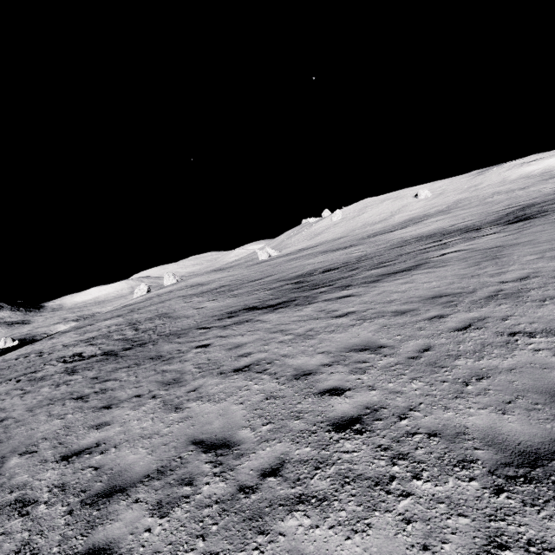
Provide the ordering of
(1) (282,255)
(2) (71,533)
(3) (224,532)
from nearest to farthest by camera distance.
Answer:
1. (3) (224,532)
2. (2) (71,533)
3. (1) (282,255)

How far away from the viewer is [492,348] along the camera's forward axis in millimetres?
5438

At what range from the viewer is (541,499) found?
2.68m

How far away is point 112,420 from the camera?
23.0 feet

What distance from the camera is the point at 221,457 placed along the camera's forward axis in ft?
14.9

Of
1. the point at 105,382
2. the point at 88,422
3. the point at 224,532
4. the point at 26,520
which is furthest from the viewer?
the point at 105,382

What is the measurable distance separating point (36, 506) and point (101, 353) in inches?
497

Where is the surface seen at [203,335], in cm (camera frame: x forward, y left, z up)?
(1338, 357, -278)

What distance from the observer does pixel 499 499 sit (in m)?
2.78

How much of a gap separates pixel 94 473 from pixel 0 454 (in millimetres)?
3908

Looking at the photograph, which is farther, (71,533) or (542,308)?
(542,308)

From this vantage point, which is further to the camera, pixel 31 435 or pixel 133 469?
pixel 31 435

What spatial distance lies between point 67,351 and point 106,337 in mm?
2442

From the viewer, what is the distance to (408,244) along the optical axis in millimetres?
25062

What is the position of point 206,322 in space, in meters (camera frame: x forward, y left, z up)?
(16.38, 4.17, -2.64)

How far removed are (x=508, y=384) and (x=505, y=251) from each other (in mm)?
11042

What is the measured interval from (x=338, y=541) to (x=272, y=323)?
908 cm

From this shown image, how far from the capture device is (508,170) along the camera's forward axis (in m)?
64.0

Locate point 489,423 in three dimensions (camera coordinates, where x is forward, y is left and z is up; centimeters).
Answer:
(372, -284, -196)

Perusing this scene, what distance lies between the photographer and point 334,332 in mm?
8742

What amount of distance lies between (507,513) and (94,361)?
1658 cm

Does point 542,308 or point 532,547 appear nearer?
point 532,547

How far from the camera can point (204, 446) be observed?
195 inches
